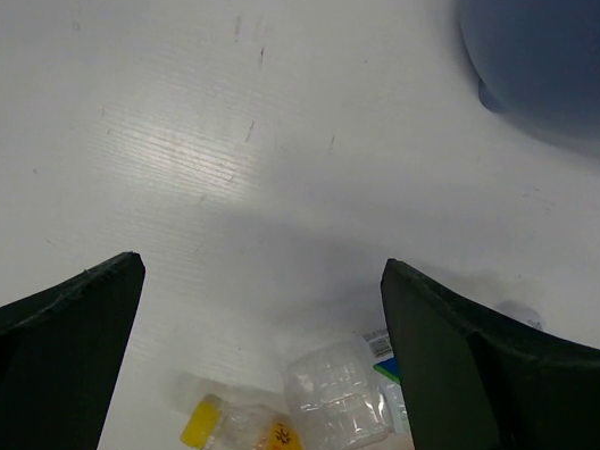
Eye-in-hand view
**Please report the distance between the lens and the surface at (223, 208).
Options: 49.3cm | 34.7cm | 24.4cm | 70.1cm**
34.7cm

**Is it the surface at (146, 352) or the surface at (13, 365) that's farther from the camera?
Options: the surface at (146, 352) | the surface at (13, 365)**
the surface at (146, 352)

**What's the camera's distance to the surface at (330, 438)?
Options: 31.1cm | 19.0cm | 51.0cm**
31.1cm

